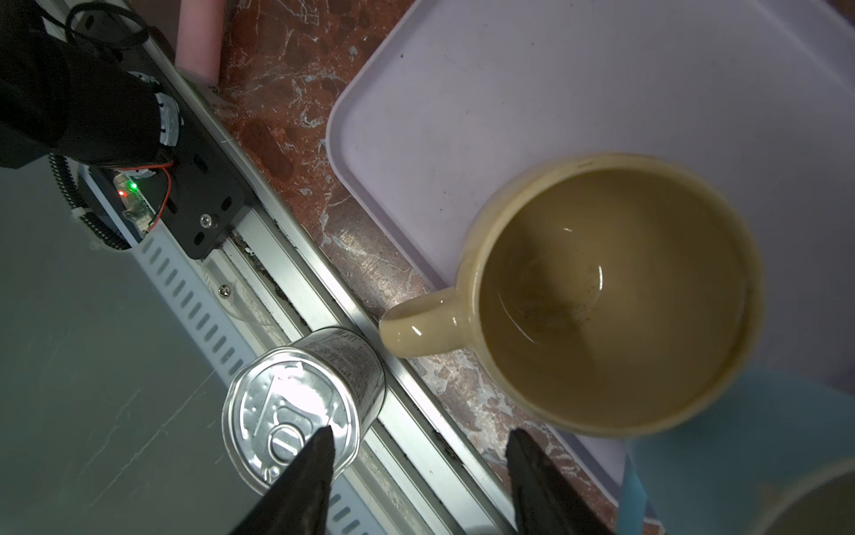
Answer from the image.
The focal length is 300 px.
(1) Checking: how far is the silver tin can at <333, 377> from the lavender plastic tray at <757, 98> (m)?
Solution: 0.255 metres
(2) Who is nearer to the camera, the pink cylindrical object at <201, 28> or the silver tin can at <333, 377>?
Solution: The silver tin can
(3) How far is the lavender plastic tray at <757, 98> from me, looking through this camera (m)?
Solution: 0.155 metres
